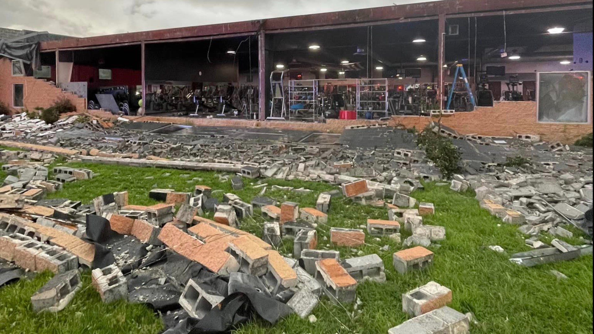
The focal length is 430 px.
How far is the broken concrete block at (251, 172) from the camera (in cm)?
838.3
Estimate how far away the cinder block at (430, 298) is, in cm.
319.7
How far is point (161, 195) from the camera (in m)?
6.434
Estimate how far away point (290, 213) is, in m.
5.270
